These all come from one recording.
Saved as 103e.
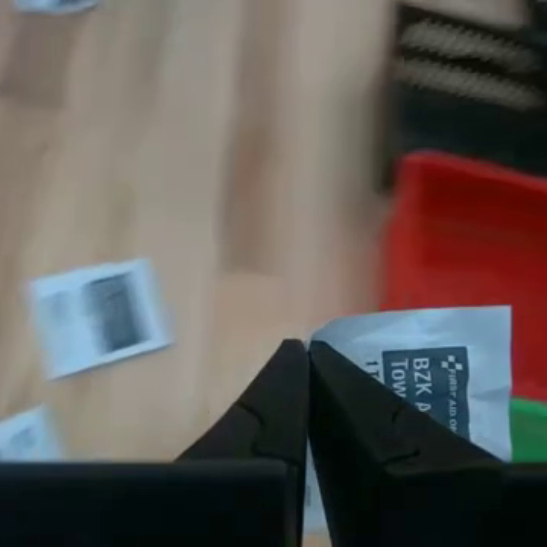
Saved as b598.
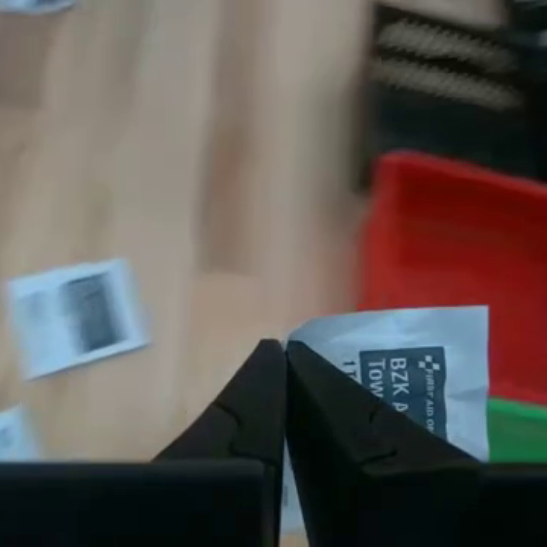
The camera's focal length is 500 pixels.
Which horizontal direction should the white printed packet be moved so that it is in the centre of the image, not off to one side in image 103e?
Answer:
Right
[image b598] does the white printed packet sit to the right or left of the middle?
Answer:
Left
